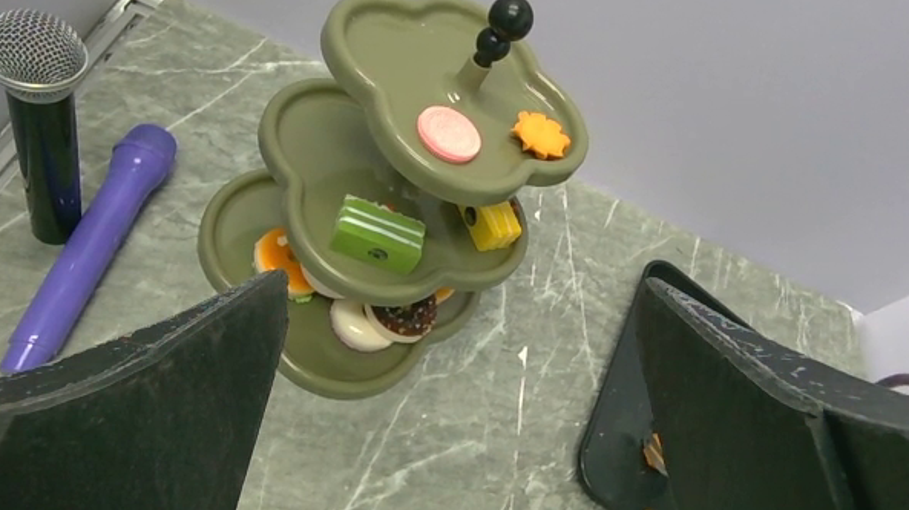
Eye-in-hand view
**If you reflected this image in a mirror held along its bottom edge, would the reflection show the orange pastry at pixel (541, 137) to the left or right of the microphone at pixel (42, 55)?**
right

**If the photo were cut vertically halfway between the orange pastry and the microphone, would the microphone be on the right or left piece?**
left

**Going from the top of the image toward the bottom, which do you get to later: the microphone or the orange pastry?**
the orange pastry

